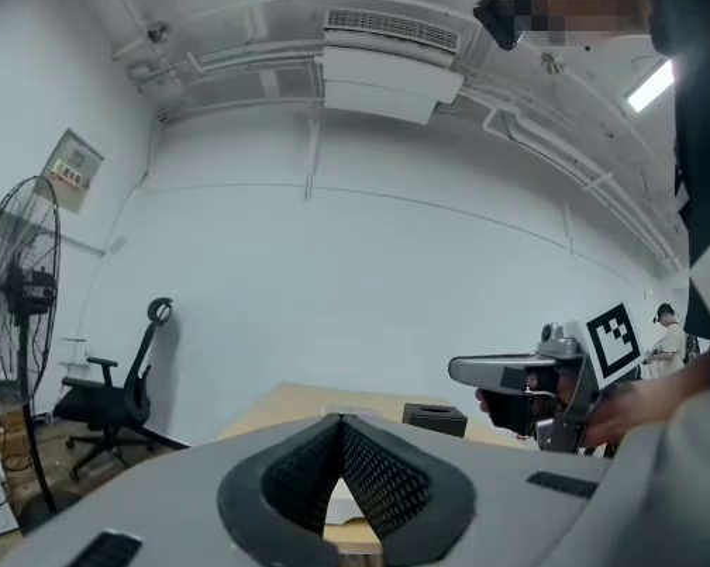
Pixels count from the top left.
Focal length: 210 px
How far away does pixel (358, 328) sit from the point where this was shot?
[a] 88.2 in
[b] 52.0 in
b
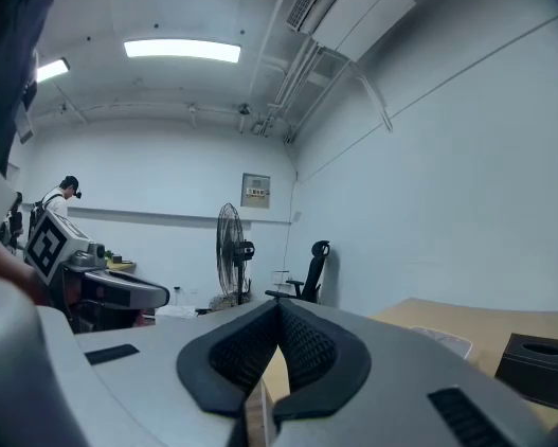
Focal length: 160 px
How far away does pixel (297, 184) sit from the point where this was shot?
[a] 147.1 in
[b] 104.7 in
b
